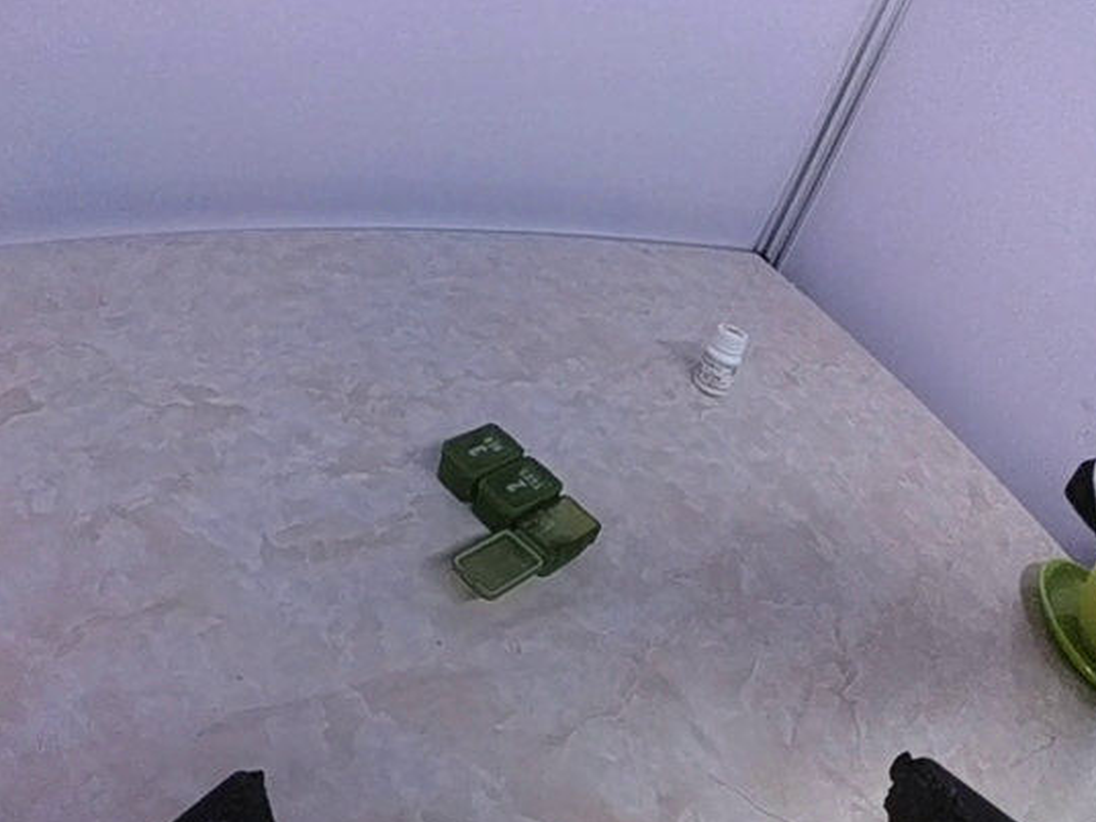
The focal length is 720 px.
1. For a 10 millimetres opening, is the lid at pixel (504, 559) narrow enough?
no
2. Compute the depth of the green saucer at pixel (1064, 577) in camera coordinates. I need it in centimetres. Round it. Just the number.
52
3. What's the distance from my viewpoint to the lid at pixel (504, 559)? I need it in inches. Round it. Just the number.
13
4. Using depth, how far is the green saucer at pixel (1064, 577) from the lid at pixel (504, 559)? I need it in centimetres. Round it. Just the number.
49
